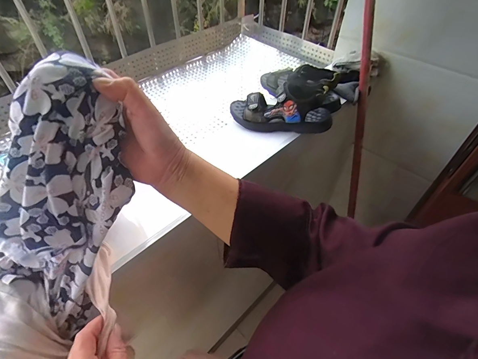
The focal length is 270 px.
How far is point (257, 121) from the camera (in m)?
0.557
